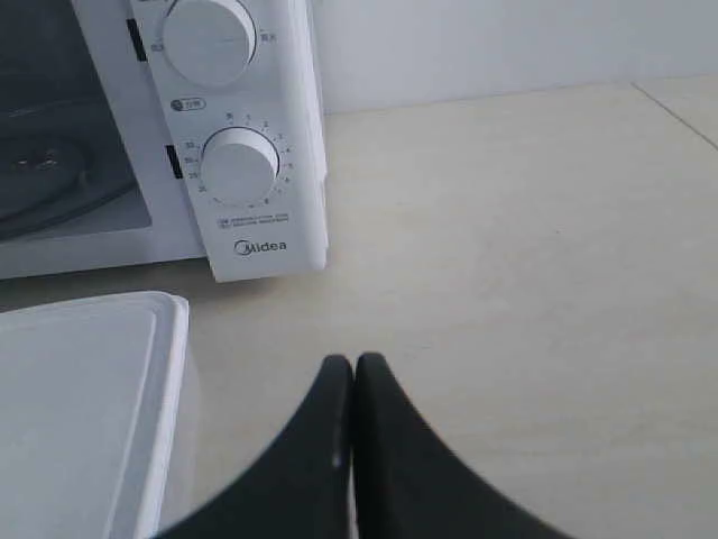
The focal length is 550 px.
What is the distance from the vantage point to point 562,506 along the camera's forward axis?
0.873 ft

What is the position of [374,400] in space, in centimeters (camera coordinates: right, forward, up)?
(0.3, 9.4, -2.6)

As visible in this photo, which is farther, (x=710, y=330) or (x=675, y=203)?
(x=675, y=203)

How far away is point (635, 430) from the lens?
0.295 m

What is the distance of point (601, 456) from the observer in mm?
285

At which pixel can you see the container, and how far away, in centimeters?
[77,414], 26.2 centimeters

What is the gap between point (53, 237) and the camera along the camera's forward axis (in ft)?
1.342

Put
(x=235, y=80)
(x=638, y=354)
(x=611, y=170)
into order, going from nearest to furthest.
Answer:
(x=235, y=80) → (x=638, y=354) → (x=611, y=170)

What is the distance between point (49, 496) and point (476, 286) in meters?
0.280

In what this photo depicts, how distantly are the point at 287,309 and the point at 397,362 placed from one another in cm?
9.4

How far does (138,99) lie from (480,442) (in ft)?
0.915

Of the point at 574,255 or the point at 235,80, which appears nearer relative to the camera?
the point at 235,80

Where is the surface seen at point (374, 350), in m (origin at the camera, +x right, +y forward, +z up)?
(0.011, 0.357, -0.068)

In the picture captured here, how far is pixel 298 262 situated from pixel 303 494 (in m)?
0.324

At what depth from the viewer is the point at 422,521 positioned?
61 millimetres

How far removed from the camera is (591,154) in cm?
53.8

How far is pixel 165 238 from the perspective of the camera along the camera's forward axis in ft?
1.339

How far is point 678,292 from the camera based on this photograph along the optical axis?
1.230 feet
